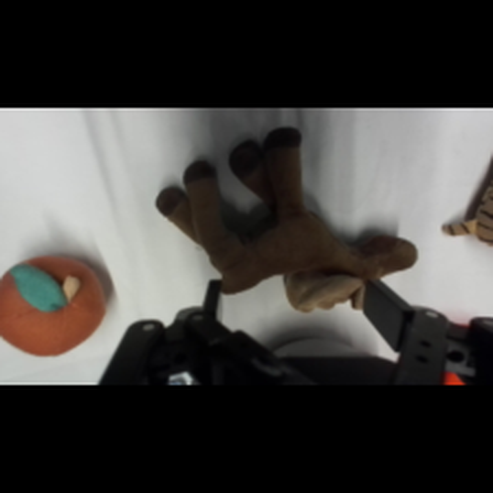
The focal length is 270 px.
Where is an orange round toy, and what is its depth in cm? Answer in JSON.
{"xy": [49, 307], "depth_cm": 22.6}
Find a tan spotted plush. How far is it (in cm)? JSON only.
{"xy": [476, 214], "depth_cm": 26.1}
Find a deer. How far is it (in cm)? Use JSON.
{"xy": [287, 236], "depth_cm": 22.2}
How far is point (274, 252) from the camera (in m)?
0.226
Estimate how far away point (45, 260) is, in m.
0.239
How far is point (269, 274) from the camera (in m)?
0.237
